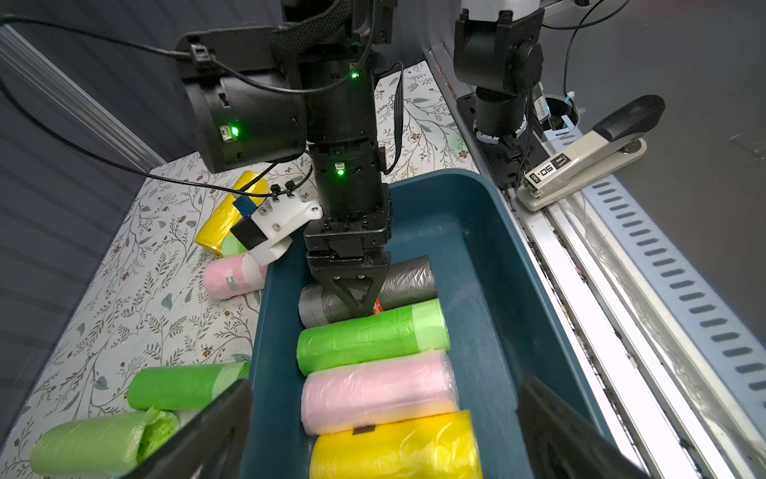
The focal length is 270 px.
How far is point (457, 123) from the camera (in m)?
0.437
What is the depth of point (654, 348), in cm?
22.2
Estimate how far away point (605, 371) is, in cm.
22.5
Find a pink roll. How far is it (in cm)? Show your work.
Location: (402, 388)
Edge pixels: (301, 405), (454, 379)
Size in pixels = sqrt((454 - 301)**2 + (405 - 379)**2) = 155 px
True size ~ 12.8 cm
Distance from the camera = focal length * true size / size in pixels = 270 * 12.8 / 155 = 22.3 cm
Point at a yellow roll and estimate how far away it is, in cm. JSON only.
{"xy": [429, 446], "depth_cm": 18.9}
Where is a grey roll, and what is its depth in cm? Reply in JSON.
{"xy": [408, 285], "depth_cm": 26.8}
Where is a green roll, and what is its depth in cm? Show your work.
Location: (408, 330)
Edge pixels: (297, 349), (445, 324)
Size in pixels = sqrt((445 - 297)**2 + (349 - 324)**2) = 150 px
True size ~ 14.5 cm
Distance from the camera = focal length * true size / size in pixels = 270 * 14.5 / 150 = 26.1 cm
